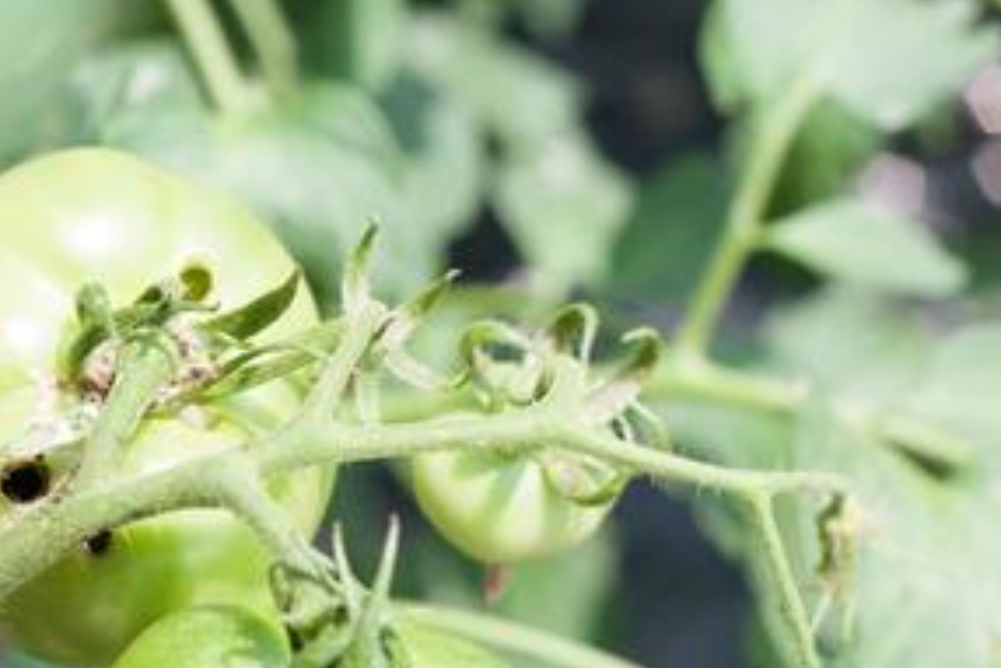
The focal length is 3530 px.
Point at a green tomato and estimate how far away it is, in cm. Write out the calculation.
Position in the image: (19, 389)
Edges: (57, 152), (106, 662)
Size in pixels = √((106 − 57)² + (662 − 152)²) = 512 px
Real size ≈ 6.2 cm
Distance = focal length × real size / size in pixels = 3530 × 6.2 / 512 = 42.7 cm
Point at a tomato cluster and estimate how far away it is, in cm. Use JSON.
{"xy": [208, 655], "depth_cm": 40.4}
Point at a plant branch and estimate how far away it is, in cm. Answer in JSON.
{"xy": [229, 487], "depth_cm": 37.7}
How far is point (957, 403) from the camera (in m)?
0.569
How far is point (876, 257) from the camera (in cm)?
58.2
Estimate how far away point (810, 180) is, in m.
0.596
